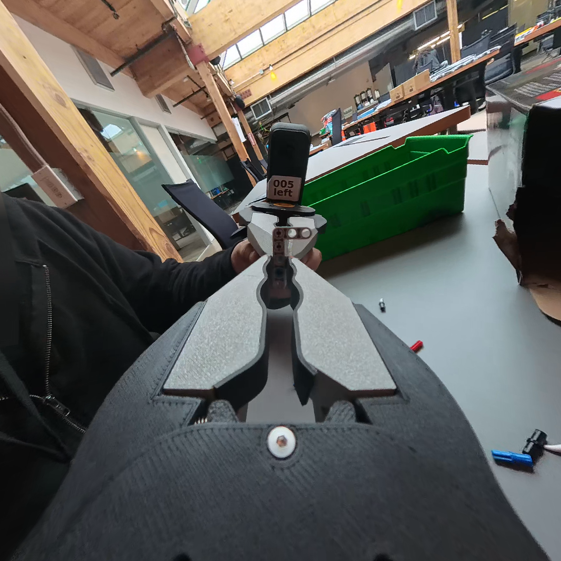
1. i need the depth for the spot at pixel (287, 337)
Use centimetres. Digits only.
28.7
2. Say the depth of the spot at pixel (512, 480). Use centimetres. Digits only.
12.1
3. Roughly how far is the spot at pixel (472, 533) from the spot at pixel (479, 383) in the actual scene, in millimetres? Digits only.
167
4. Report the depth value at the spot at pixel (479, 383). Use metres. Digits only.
0.163
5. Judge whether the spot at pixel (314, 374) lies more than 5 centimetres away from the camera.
Yes.
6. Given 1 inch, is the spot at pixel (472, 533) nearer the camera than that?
No.
